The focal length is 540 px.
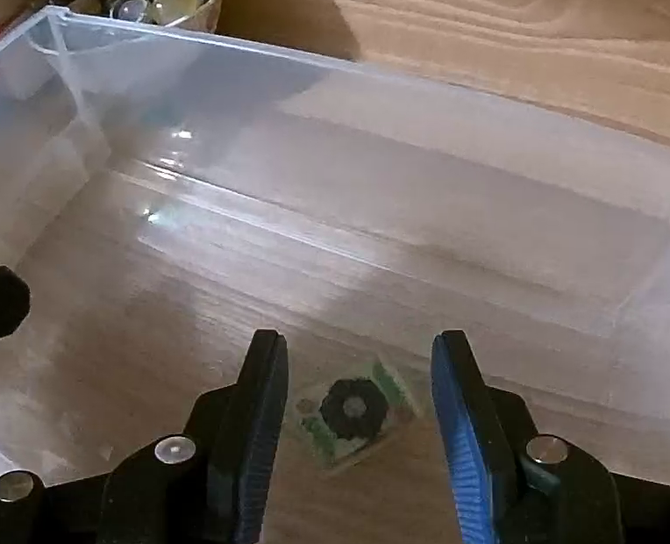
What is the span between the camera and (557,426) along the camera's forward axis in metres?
0.162

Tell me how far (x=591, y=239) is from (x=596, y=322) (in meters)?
0.038

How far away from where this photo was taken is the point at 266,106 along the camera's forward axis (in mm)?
176

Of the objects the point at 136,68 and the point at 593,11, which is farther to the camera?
the point at 593,11

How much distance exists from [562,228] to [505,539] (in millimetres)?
124

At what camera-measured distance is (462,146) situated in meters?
0.156

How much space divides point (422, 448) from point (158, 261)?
0.396 ft

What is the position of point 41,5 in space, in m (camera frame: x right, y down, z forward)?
(-0.157, -0.135, 0.229)

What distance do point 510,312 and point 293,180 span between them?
0.308ft

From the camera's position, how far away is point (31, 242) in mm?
209

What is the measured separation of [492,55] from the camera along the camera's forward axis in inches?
9.82

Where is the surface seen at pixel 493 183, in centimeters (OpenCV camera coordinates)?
(5.0, -2.7, 16.3)

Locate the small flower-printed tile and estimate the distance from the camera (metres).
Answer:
(354, 412), 0.167 metres

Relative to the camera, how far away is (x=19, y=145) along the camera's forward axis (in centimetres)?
19.4

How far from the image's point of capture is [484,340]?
7.18 inches

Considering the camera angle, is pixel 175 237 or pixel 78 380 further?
pixel 175 237

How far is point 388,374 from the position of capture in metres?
0.176
